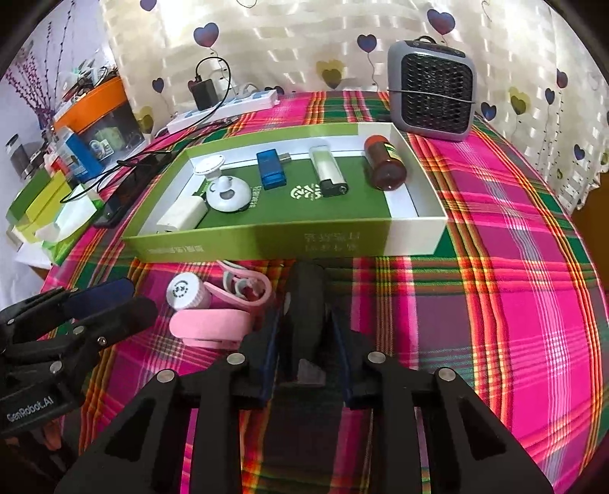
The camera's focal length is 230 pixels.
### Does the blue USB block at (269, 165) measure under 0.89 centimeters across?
No.

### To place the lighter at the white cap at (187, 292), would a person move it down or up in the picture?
Down.

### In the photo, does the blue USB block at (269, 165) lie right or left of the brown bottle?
Left.

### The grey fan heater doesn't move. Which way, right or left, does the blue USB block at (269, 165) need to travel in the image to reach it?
Right.

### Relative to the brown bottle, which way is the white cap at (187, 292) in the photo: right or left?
Left.

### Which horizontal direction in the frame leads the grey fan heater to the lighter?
Left.

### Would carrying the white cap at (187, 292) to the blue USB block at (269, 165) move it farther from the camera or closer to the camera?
Farther.

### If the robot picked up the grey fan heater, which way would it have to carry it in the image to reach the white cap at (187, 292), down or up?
Down.

